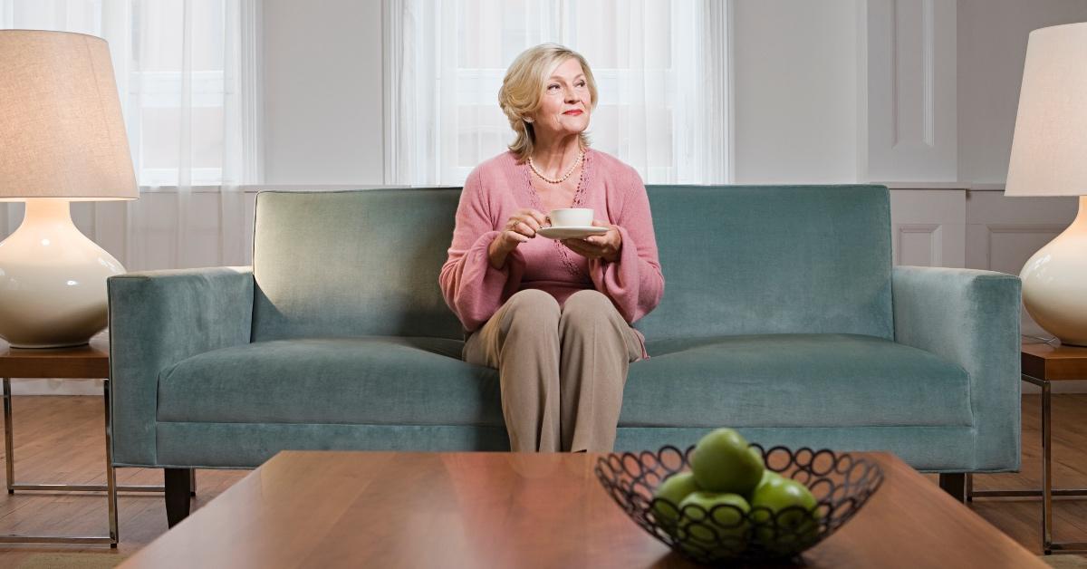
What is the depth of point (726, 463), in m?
0.85
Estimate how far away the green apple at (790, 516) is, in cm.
84.9
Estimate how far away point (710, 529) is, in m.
0.85
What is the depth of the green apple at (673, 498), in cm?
88.4
